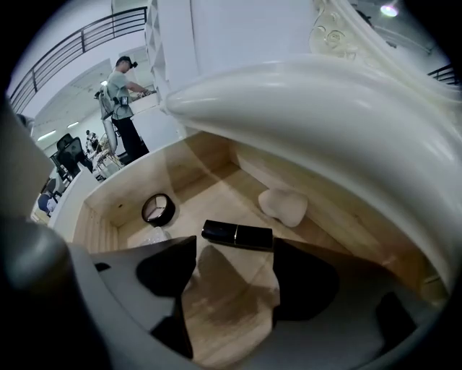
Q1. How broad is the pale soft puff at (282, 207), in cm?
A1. Probably around 3.6 centimetres.

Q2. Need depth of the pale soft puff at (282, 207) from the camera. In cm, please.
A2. That's 11.5 centimetres.

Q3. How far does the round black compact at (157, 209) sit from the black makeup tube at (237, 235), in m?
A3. They're about 0.119 metres apart.

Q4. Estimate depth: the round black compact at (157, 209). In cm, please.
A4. Depth: 13.6 centimetres.

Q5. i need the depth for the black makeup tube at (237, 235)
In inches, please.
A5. Looks like 4.3 inches.

